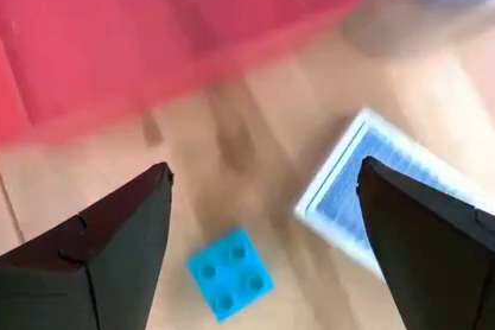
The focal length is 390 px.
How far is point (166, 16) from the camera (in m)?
0.22
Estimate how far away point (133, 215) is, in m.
0.07
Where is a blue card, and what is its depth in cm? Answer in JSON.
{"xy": [343, 194], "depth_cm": 19.2}
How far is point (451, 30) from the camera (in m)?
0.23
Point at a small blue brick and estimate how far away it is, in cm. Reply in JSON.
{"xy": [229, 274], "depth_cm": 18.0}
